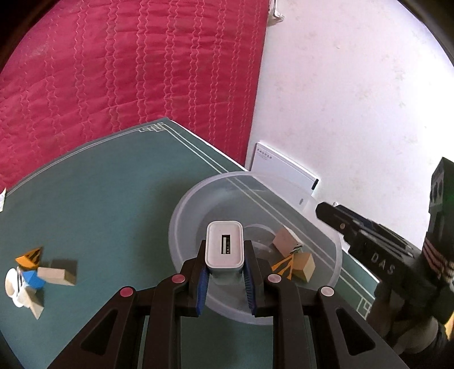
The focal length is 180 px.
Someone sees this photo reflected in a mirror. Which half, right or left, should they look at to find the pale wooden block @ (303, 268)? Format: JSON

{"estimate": "left"}

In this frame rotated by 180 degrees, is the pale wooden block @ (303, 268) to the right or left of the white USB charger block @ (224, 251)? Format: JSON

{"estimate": "left"}

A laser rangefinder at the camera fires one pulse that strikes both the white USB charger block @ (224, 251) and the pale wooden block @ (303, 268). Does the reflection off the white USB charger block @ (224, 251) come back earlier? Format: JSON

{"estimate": "yes"}

